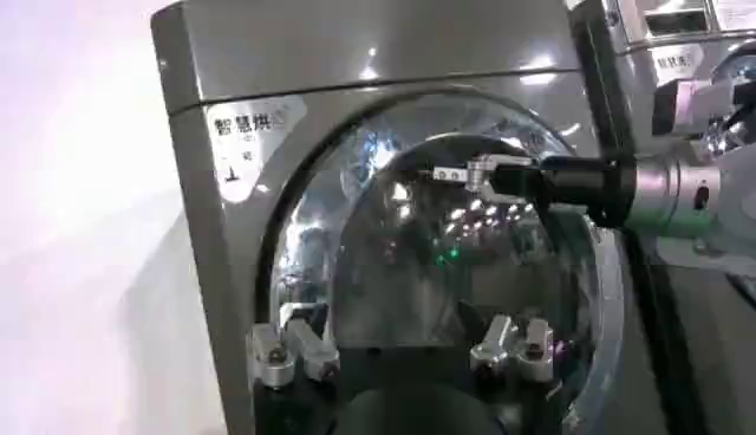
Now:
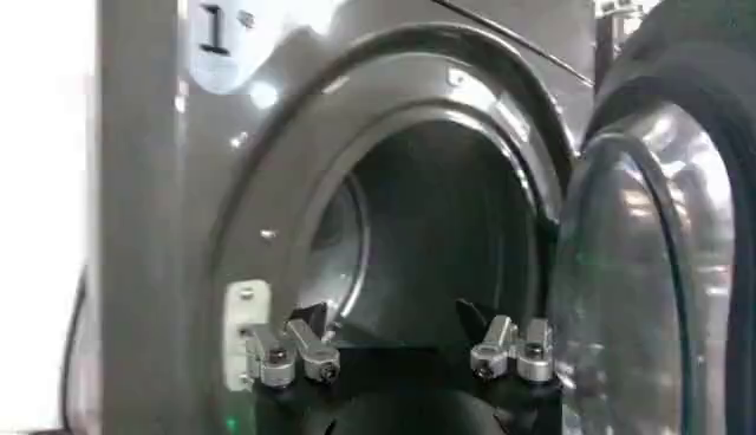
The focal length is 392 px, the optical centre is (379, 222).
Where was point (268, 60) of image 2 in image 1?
[264, 173]
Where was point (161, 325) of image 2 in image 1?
[237, 338]
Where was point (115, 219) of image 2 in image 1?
[205, 283]
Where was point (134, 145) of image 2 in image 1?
[205, 242]
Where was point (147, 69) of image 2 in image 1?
[203, 200]
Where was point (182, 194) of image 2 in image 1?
[232, 263]
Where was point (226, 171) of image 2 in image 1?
[253, 244]
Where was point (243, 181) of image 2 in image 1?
[265, 247]
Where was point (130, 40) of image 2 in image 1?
[193, 188]
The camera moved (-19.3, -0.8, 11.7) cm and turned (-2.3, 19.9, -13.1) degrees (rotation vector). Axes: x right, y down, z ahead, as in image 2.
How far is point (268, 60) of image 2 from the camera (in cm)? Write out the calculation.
In image 1: (264, 173)
Lens distortion: small
Corrected for the turn = (264, 173) rotated by (2.3, -19.9, 13.1) degrees = (112, 99)
Shift in x = 112 − 268 = -156 px
Pixels from centre = 112 − 379 = -267 px
Depth = (focal length × move right − pixels from centre × move ahead) ÷ shift = (392 × (-19.3) − (-267) × 11.7) ÷ (-156) = (-7565.6 − (-3123.9)) ÷ (-156) = -4441.7 ÷ (-156) = 28.5 cm
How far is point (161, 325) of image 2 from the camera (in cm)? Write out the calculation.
In image 1: (237, 338)
Lens distortion: small
Corrected for the turn = (237, 338) rotated by (2.3, -19.9, 13.1) degrees = (27, 285)
Shift in x = 27 − 161 = -134 px
Pixels from centre = 27 − 379 = -352 px
Depth = (focal length × move right − pixels from centre × move ahead) ÷ shift = (392 × (-19.3) − (-352) × 11.7) ÷ (-134) = (-7565.6 − (-4118.4)) ÷ (-134) = -3447.2 ÷ (-134) = 25.7 cm
